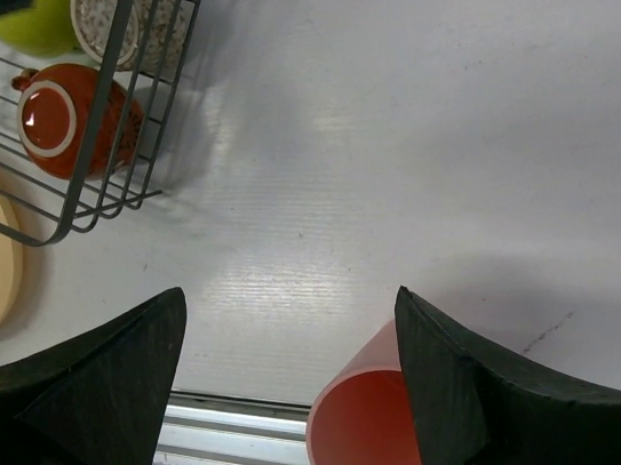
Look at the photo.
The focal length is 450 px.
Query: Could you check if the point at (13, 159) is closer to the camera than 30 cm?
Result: No.
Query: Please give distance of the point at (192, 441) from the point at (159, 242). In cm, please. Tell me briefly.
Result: The distance separating the point at (192, 441) and the point at (159, 242) is roughly 18.1 cm.
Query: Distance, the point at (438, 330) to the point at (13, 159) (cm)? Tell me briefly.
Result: The distance separating the point at (438, 330) and the point at (13, 159) is roughly 45.3 cm.
